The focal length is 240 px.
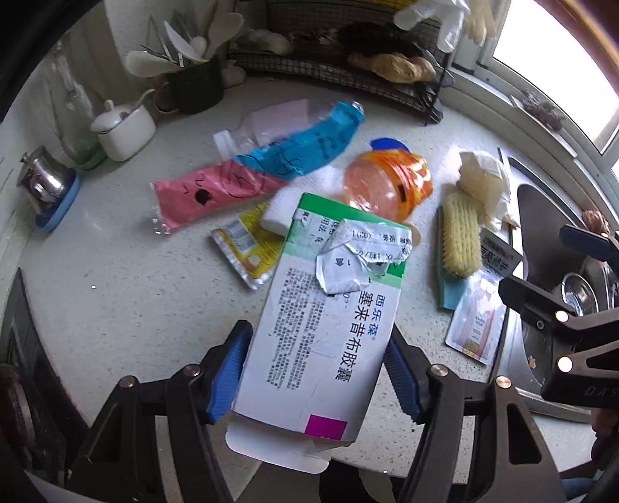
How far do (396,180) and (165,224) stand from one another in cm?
20.0

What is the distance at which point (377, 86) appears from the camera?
10.87 inches

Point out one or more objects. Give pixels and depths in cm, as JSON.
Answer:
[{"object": "yellow packet", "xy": [247, 247], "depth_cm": 18.8}]

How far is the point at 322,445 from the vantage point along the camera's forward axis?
0.265 feet

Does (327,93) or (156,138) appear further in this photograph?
(327,93)

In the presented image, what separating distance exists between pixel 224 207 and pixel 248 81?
1.018ft

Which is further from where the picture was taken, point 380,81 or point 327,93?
point 327,93

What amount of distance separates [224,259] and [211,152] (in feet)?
0.49

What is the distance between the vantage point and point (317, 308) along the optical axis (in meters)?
0.09

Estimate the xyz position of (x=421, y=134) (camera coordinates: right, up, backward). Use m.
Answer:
(0.155, 0.180, -0.277)

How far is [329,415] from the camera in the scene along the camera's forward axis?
81mm

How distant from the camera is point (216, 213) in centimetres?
20.7

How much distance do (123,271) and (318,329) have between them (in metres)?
0.21

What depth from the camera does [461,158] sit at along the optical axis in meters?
0.21

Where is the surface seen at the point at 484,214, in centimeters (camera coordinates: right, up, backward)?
(18.0, 4.8, -19.8)

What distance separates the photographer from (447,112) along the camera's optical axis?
323mm

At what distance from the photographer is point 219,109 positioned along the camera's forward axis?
0.956ft

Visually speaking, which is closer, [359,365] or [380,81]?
[359,365]
